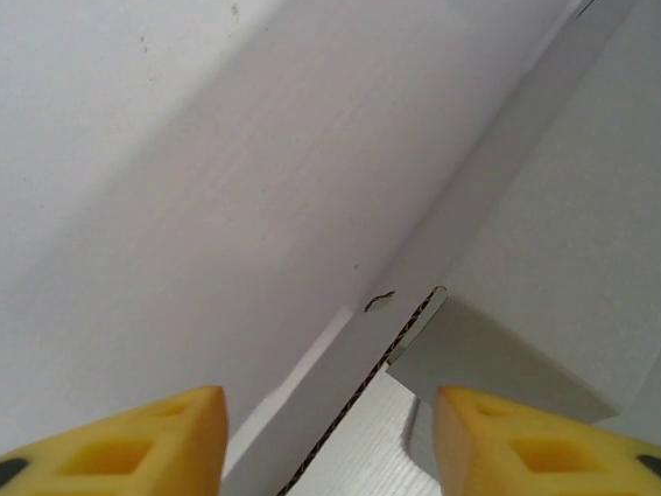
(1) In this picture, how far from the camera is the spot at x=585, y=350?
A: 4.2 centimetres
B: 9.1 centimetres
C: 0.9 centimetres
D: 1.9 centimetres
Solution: B
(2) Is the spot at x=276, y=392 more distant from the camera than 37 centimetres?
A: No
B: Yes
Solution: A
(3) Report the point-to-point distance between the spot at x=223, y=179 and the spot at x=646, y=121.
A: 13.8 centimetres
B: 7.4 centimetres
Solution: A
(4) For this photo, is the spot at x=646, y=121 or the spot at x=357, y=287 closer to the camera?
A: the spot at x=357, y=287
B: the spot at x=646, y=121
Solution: B
